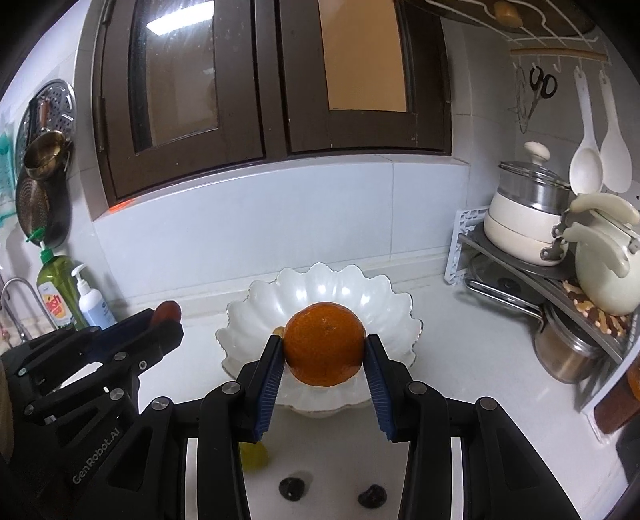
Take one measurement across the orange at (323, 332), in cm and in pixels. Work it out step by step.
Physical span ≈ 4.4 cm
Endpoints: (318, 387), (327, 302)
Span in pixels = √((327 − 318)² + (387 − 302)²) = 85 px
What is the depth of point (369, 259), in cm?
48.6
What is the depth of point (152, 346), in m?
0.10
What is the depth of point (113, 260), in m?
0.37
